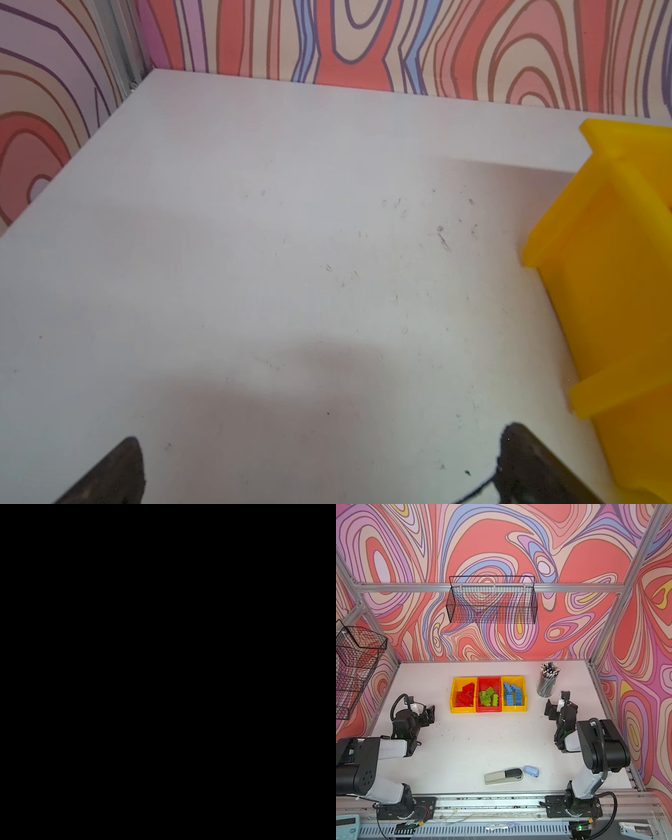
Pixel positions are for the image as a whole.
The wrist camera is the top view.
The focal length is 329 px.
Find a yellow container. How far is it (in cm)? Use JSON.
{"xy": [615, 287], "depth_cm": 15.5}
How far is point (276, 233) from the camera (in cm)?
23.8
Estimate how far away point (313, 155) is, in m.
0.294
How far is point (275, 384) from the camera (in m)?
0.174
